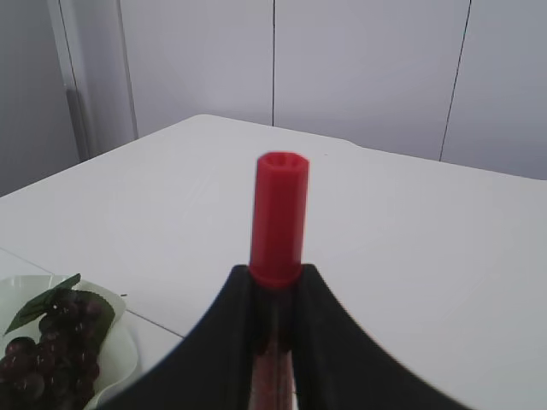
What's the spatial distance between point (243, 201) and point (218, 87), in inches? Somewhere around 20.8 inches.
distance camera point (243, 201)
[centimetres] 67.7 centimetres or so.
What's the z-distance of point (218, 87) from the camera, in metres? The depth is 1.109 metres.
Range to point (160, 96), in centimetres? The camera is 121.4 centimetres from point (160, 96).
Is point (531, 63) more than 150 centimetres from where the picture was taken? No.
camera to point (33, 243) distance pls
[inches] Looks like 23.0 inches.
